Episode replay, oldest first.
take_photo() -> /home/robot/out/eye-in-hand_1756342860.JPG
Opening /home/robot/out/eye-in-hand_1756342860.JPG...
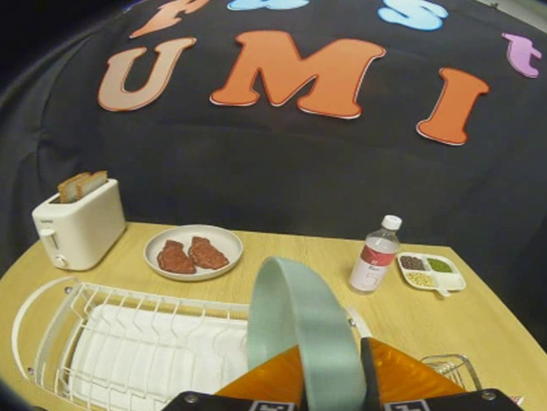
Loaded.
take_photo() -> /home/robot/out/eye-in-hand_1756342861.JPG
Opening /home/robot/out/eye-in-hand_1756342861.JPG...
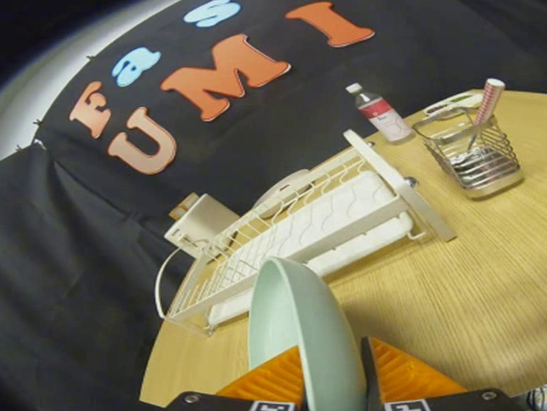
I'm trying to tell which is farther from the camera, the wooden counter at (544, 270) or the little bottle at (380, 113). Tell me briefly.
the little bottle

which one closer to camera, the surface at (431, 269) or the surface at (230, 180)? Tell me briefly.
Looks like the surface at (431, 269).

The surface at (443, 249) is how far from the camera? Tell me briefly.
227 mm from the camera.

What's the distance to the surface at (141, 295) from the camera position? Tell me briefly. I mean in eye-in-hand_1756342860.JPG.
335 mm.

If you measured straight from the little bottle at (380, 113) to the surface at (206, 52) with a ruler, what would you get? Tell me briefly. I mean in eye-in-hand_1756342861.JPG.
Looks like 598 mm.

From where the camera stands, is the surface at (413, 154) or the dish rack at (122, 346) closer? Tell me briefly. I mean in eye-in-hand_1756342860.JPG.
the dish rack at (122, 346)

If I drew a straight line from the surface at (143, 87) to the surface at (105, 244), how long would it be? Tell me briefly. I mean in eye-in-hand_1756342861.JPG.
Looks like 696 mm.

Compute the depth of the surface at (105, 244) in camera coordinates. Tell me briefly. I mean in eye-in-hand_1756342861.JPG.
993 mm or so.

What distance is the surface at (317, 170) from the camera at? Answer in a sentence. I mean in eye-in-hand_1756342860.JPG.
It's 640 mm away.

